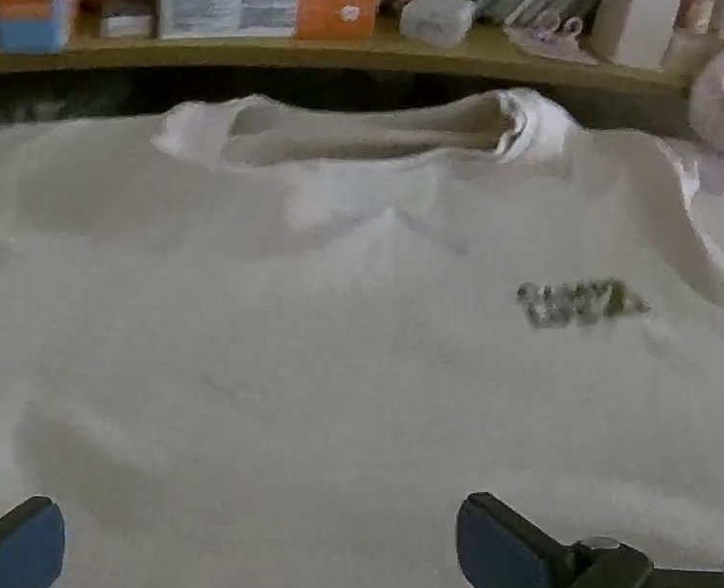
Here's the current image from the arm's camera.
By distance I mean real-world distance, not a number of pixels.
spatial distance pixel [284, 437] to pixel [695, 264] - 270mm
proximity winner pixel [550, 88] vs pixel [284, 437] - Pixel [284, 437]
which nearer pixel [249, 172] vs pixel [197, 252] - Pixel [197, 252]
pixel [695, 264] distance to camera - 391mm
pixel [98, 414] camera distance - 246mm
